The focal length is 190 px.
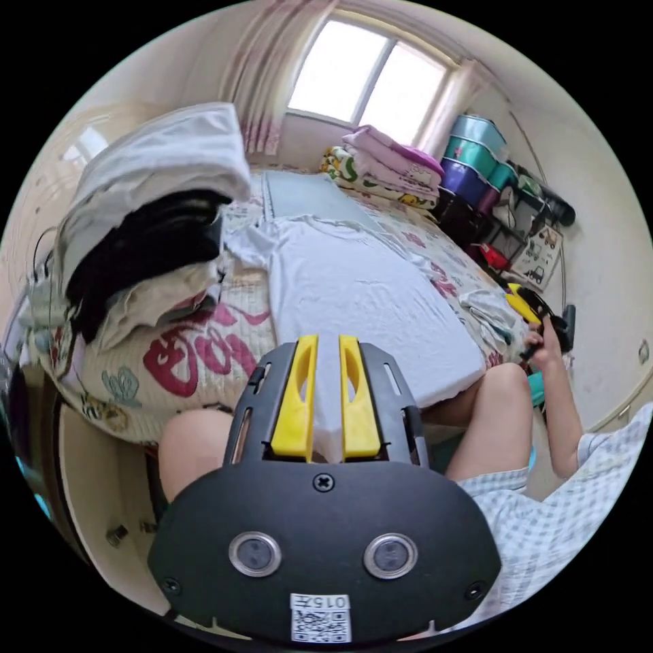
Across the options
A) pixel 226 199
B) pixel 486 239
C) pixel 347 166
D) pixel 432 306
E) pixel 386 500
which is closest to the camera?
pixel 386 500

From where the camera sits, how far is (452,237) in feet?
5.495

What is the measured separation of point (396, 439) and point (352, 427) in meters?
0.017

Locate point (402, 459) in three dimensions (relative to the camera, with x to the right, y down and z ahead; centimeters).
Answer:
(2.6, 4.4, 5.5)

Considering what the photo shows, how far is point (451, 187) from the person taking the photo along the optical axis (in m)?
1.341

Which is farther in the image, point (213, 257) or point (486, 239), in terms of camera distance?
point (486, 239)

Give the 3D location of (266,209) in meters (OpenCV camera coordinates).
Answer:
(-0.229, -0.460, 0.604)

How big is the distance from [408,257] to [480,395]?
529mm

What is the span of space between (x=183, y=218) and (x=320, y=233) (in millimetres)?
479

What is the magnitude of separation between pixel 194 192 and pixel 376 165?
1.465 meters

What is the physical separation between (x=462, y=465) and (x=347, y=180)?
1.651 meters

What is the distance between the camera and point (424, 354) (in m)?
0.367

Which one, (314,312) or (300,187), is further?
(300,187)

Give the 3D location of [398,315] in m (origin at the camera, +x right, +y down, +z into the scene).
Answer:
(0.160, -0.040, 0.412)

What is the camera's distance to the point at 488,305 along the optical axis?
60.7 cm

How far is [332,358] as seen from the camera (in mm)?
303

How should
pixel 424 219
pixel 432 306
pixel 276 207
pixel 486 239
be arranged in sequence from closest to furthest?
pixel 432 306 → pixel 276 207 → pixel 424 219 → pixel 486 239

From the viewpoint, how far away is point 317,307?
359mm

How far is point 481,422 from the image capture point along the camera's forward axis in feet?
1.169

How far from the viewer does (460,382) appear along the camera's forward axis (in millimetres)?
361

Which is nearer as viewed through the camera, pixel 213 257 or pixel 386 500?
pixel 386 500

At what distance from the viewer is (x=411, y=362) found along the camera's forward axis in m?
0.343

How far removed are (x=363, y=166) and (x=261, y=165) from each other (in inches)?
38.45
